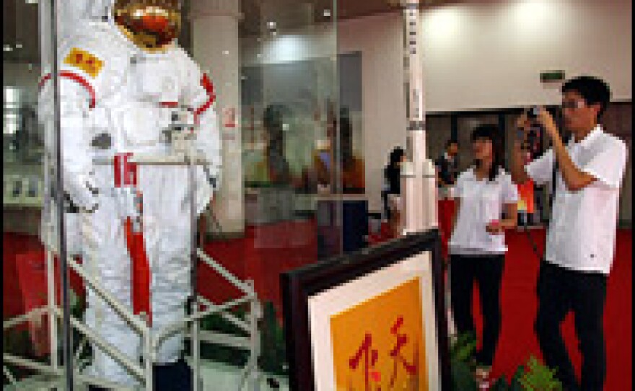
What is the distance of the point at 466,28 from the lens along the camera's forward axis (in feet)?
31.5

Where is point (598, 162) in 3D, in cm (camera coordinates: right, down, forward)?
(108, -13, 243)

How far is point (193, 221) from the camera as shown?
2574 millimetres

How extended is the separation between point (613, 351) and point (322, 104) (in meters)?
2.18

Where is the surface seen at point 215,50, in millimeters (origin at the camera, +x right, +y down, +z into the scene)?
(-454, -647, 2809)

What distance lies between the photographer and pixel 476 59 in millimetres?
9547

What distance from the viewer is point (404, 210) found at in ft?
9.91

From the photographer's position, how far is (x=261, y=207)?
10.3 ft

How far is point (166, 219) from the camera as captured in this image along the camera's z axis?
247 cm

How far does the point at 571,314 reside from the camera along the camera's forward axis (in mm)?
4484

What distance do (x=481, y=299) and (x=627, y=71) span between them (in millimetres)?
6623

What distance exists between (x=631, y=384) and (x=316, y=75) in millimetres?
2209

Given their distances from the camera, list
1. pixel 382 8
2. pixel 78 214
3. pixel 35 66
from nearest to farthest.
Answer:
1. pixel 35 66
2. pixel 78 214
3. pixel 382 8

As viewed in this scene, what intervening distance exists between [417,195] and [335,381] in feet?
7.69

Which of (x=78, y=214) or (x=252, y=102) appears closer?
(x=78, y=214)

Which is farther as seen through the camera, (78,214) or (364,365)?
(78,214)

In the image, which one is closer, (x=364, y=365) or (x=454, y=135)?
(x=364, y=365)

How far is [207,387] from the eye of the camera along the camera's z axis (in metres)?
2.66

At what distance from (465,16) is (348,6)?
6.13ft

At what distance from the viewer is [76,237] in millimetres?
2334

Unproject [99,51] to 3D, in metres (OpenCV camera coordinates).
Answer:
(-0.77, -0.51, 2.25)

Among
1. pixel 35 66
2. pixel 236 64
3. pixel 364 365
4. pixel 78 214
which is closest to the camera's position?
pixel 364 365

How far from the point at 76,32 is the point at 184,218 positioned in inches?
31.6
